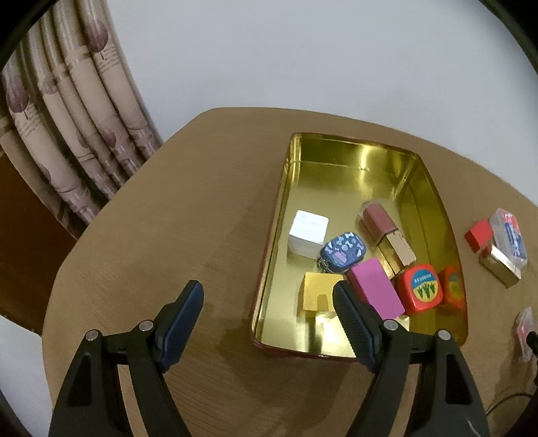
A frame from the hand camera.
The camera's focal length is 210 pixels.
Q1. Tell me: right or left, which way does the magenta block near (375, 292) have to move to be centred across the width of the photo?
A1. left

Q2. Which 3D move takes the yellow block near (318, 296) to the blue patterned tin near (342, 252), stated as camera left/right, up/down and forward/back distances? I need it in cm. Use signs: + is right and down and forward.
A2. [2.8, -2.8, 2.8]

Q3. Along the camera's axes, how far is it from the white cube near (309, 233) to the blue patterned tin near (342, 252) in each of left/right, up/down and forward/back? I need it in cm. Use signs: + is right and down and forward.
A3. [2.9, 1.6, -0.4]

